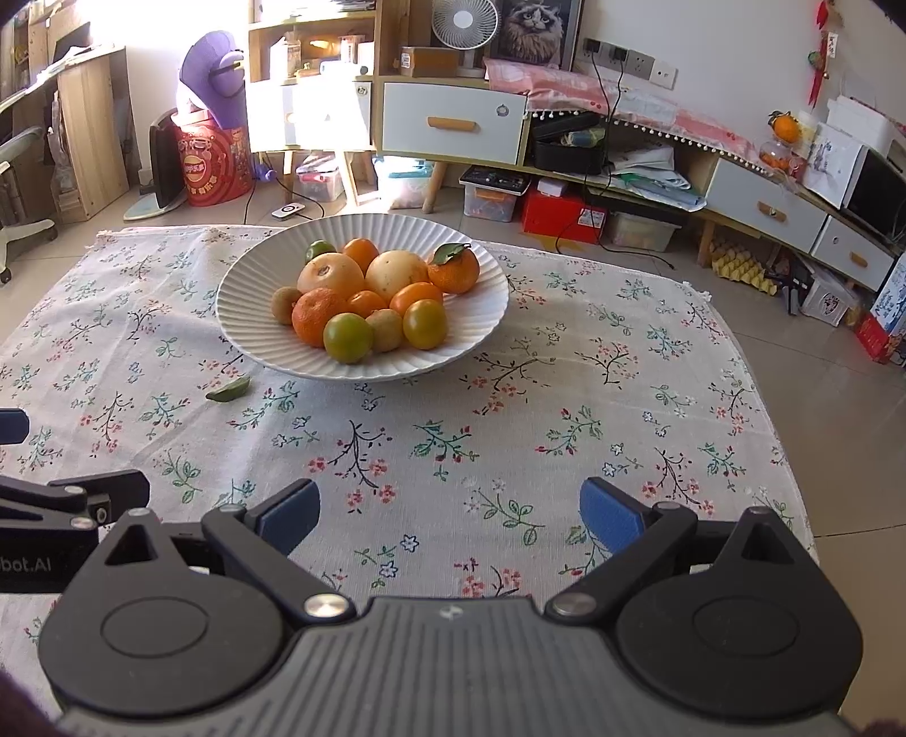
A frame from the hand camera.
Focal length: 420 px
Operator: The green-yellow citrus or the red drum: which one is farther away from the camera?
Robot: red drum
Operator: how far is the white ribbed plate located at (255, 317) from the purple plush toy located at (218, 79) in real life
Measure in metres.
Robot: 1.151
Operator: Which is nearer to us in this shot, the desk fan or the leafed tangerine?
Robot: leafed tangerine
Operator: Okay, the white ribbed plate versus the small green lime: which one's closer to the camera?
Robot: white ribbed plate
Operator: how wide is the leafed tangerine, more than 0.05 m?
Robot: No.
